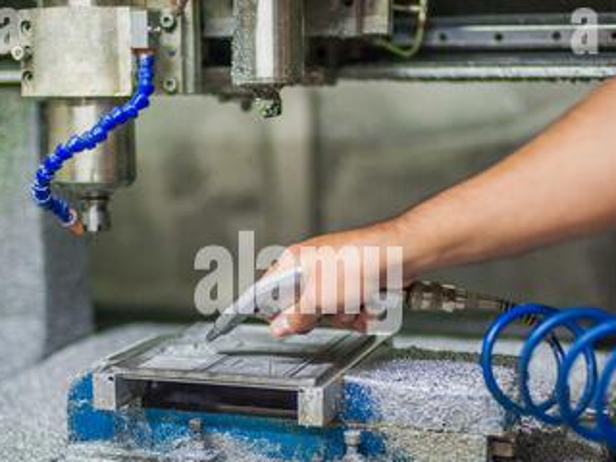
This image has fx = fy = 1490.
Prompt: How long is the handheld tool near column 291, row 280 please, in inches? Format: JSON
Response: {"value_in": 9.0}

